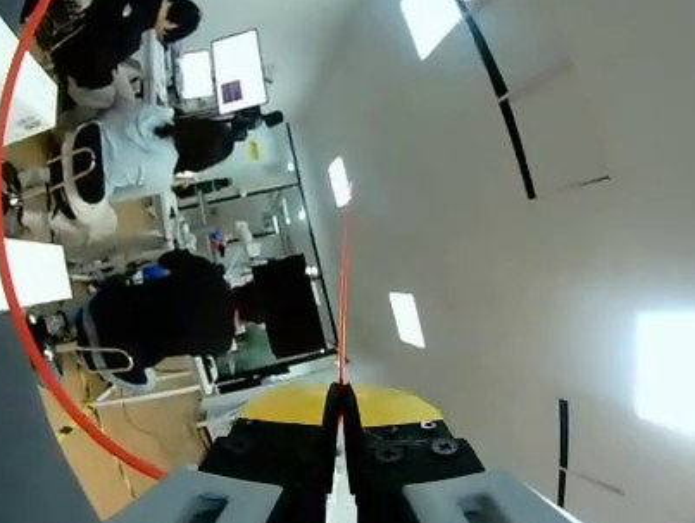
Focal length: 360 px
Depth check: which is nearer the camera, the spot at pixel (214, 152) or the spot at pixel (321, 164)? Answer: the spot at pixel (214, 152)
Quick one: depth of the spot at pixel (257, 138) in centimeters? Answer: approximately 487 centimetres
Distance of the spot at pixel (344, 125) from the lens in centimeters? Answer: approximately 434 centimetres
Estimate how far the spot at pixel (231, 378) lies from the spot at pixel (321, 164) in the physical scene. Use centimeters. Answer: approximately 367 centimetres
